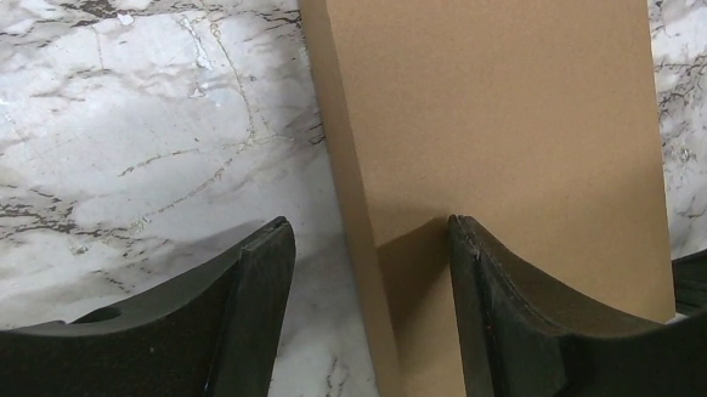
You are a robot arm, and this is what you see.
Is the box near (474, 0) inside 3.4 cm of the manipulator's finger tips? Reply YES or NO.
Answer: NO.
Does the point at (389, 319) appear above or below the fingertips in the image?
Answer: Below.
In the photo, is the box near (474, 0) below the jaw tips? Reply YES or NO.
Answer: NO.
